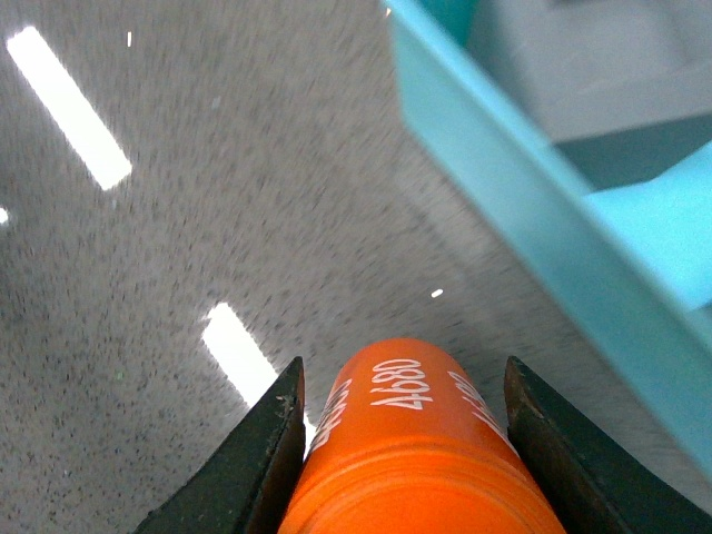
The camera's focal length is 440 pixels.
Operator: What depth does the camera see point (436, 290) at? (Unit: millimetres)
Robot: About 242 millimetres from the camera.
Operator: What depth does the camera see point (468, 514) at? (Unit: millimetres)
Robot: About 58 millimetres from the camera.
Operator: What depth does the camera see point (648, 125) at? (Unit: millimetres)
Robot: About 168 millimetres from the camera.
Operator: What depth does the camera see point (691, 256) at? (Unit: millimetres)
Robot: About 233 millimetres from the camera.
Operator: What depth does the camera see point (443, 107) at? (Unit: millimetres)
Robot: About 191 millimetres from the camera.
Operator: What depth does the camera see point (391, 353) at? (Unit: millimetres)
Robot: About 108 millimetres from the camera.
